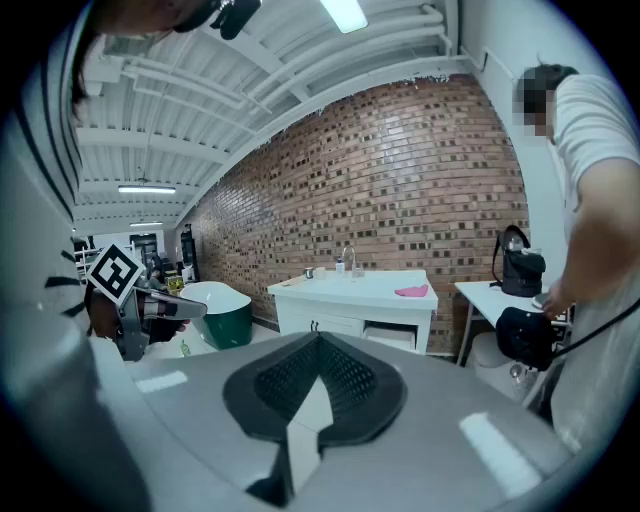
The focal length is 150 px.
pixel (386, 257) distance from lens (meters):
1.1
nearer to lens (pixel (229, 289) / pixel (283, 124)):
pixel (283, 124)
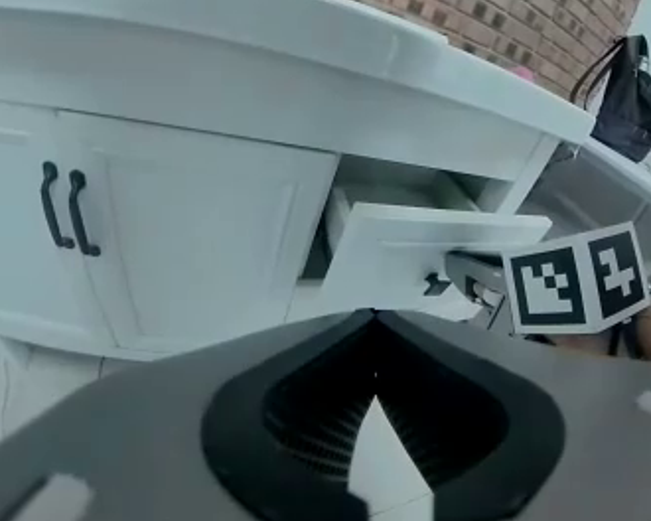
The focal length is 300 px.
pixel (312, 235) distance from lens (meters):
0.4
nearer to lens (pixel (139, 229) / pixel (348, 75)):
pixel (348, 75)
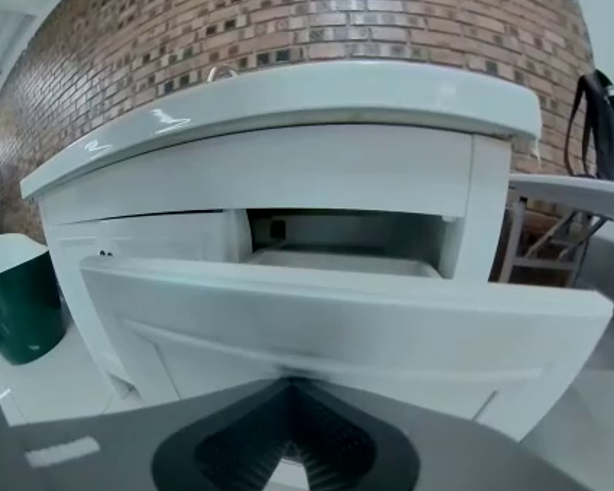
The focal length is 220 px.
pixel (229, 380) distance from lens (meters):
0.1
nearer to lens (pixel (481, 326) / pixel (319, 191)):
pixel (481, 326)
